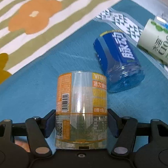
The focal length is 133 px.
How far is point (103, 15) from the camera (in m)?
0.317
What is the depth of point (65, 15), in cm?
55.3
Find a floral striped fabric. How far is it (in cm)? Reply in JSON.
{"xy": [16, 17], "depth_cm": 57.5}
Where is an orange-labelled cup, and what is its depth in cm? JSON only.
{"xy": [81, 111], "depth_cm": 12.0}
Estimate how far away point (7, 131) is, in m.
0.077
